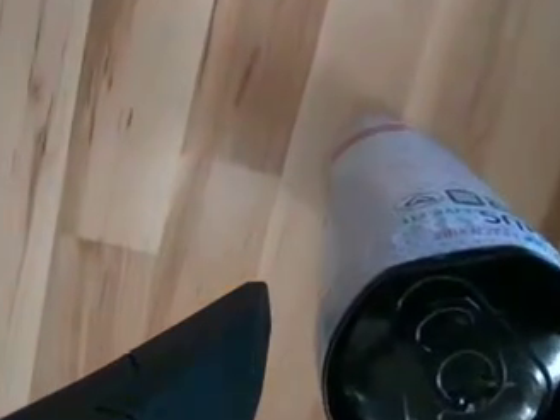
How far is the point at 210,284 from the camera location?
268 mm

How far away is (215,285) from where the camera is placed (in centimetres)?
26.8

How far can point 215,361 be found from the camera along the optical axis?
3.20 inches

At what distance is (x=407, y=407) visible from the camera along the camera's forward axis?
3.92 inches

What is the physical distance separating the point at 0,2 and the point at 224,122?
0.307 feet

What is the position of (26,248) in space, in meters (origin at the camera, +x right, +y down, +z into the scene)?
(-0.108, 0.017, 0.268)

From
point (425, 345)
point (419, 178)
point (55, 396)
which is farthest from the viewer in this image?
point (419, 178)

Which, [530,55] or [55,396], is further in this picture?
[530,55]

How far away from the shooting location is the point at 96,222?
26.3cm

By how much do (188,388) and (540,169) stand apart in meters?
0.217

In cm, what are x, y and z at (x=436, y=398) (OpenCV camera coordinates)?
(2.9, 3.5, 9.9)

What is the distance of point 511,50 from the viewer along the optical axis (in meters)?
0.227

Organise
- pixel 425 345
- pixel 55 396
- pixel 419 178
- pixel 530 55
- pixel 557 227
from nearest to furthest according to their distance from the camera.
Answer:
pixel 55 396, pixel 425 345, pixel 419 178, pixel 530 55, pixel 557 227

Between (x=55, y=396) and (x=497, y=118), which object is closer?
(x=55, y=396)

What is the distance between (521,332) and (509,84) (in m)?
0.166

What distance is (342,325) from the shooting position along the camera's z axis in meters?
0.099

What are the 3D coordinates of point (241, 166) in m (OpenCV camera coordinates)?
(-0.015, -0.019, 0.251)

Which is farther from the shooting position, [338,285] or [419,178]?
[419,178]

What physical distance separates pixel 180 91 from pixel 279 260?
8.5 centimetres

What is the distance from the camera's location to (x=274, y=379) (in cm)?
28.1

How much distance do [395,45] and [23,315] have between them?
20.6cm

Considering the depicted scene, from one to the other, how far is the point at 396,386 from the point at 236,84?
0.556ft

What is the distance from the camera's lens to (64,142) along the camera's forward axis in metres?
0.253
